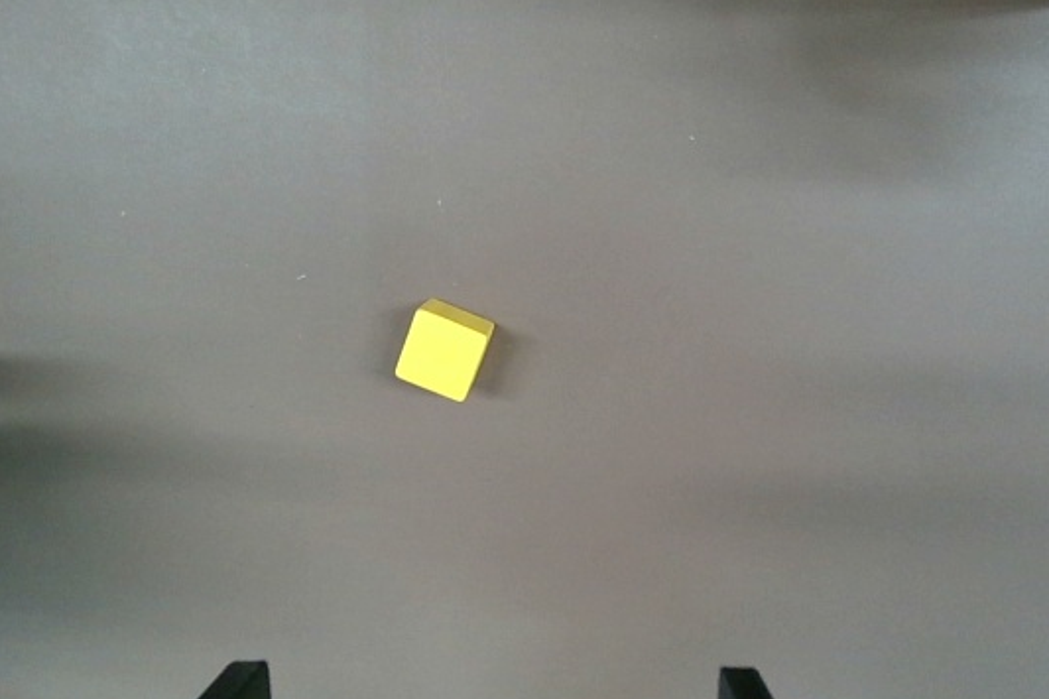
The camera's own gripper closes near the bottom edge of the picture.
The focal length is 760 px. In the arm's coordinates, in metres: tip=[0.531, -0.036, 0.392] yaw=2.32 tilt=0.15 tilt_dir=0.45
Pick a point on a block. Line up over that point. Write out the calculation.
Block: pixel (445, 351)
Going straight down, the gripper lands at: (555, 347)
Offset right in the picture ≈ -0.071 m
Offset up in the picture ≈ 0.007 m
Picture right, in the arm's axes = (cos(yaw), sin(yaw)) = (cos(2.32), sin(2.32)) = (-0.681, 0.732)
Picture up, in the arm's axes = (-sin(yaw), cos(yaw)) = (-0.732, -0.681)
Move = offset right * picture right + offset up * picture up = -0.071 * (-0.681, 0.732) + 0.007 * (-0.732, -0.681) = (0.043, -0.057) m
New position = tip + move = (0.531, -0.036) + (0.043, -0.057) = (0.574, -0.093) m
Length of the move = sqrt(0.043^2 + (-0.057)^2) = 0.071 m
Lined up before moving (within 0.02 m)? 0.071 >= 0.02, so no
